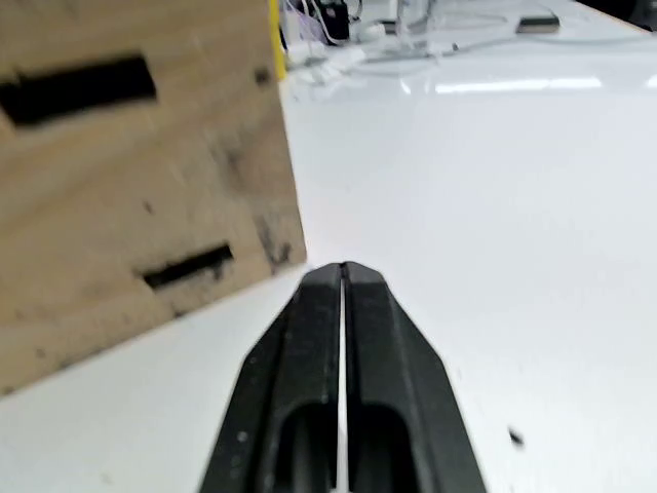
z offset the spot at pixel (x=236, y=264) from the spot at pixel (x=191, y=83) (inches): 2
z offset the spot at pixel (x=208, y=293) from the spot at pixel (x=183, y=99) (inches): 2
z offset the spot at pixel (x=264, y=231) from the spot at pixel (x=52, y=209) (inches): 2
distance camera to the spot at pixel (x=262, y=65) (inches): 4
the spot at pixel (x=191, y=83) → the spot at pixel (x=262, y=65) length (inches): 1
